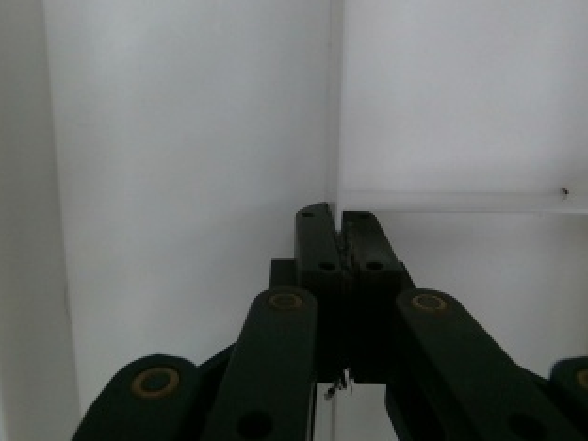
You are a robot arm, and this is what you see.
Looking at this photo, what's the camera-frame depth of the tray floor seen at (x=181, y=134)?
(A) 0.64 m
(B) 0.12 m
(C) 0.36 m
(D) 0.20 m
(B) 0.12 m
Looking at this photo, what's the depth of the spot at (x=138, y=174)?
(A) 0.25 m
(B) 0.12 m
(B) 0.12 m
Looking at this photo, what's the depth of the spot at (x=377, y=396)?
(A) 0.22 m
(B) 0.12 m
(B) 0.12 m
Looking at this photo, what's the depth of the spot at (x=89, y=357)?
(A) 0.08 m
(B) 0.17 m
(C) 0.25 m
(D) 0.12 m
(D) 0.12 m
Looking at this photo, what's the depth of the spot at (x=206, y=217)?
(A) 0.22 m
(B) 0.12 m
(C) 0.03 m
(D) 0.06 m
(B) 0.12 m
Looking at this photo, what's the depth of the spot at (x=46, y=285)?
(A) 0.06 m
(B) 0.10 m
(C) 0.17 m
(B) 0.10 m
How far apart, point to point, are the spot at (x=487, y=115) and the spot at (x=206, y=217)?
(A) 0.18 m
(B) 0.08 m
(B) 0.08 m
